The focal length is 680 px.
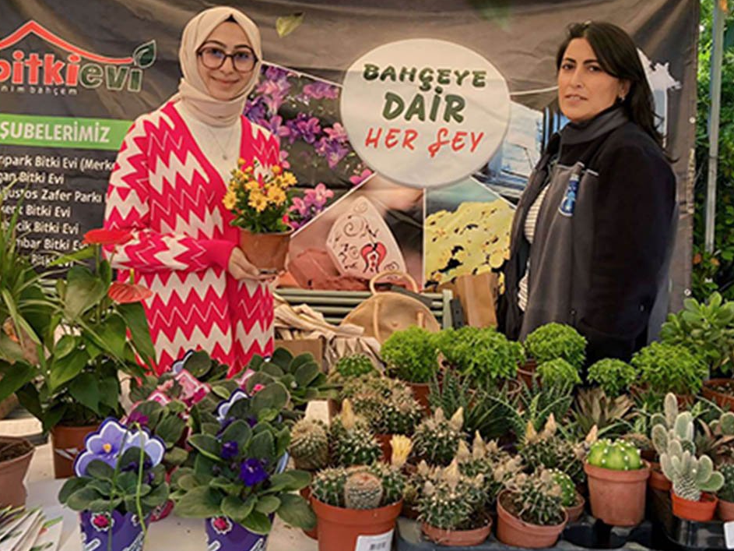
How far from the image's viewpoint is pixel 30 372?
1.29 m

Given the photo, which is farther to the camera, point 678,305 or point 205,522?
point 678,305

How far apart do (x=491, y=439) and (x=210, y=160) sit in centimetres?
119

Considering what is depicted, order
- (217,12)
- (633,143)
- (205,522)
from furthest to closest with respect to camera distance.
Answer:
1. (633,143)
2. (217,12)
3. (205,522)

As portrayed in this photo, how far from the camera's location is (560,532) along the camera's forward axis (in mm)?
1108

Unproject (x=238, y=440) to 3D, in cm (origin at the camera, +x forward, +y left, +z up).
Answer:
(114, 21, -27)

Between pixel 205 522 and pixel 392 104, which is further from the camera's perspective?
pixel 392 104

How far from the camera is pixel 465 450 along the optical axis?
123 centimetres

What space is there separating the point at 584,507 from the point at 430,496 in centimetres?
29

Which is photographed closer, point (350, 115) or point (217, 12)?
point (217, 12)

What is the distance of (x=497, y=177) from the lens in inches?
129

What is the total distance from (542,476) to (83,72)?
296cm

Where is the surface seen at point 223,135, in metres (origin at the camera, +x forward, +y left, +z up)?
(2.12, 0.44, 0.43)

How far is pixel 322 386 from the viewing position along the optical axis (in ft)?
5.17

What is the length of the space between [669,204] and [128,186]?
89.9 inches

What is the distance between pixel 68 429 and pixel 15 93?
7.90ft

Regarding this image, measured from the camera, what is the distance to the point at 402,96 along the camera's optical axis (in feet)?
10.7

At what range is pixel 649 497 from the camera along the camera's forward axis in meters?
1.21

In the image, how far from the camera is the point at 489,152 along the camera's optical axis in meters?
3.27

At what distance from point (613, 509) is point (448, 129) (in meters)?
2.39

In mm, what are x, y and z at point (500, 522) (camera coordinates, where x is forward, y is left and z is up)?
(1112, -220, -407)

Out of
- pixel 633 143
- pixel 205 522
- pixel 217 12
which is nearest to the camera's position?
pixel 205 522

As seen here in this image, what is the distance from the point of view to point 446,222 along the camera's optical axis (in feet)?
10.8
